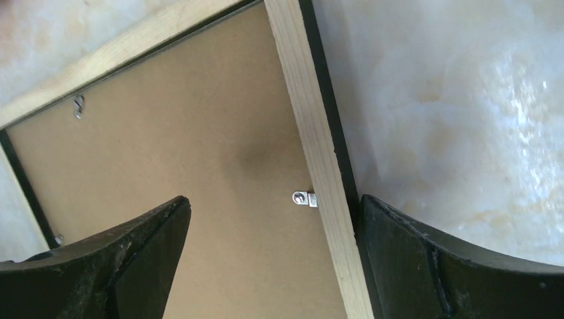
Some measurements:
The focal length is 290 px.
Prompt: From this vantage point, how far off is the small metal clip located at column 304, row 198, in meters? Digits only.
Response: 0.165

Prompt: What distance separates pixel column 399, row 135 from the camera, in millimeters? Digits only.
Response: 136

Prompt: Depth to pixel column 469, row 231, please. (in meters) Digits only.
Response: 0.134

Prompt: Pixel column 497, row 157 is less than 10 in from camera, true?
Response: Yes

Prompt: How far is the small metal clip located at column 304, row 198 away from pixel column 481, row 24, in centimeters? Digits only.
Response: 11.3

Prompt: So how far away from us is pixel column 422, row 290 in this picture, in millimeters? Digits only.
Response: 86

